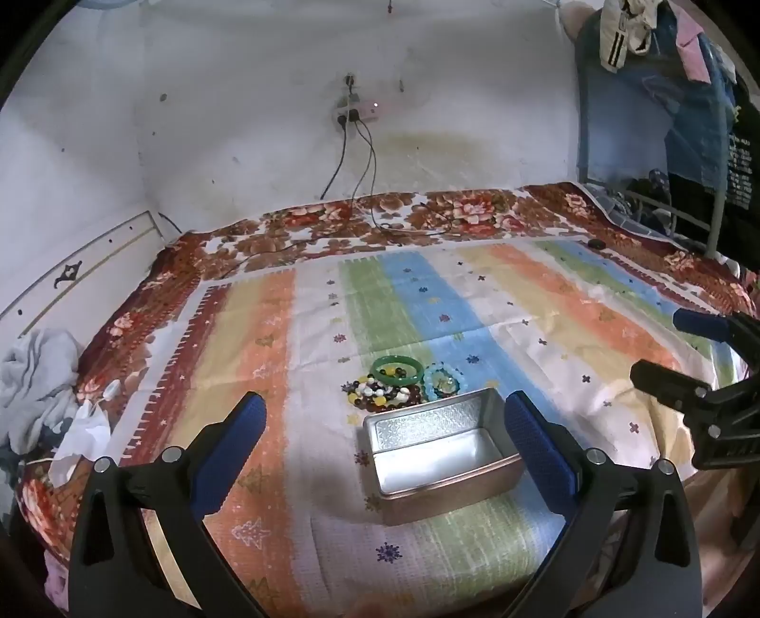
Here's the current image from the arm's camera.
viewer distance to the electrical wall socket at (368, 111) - 37 inches
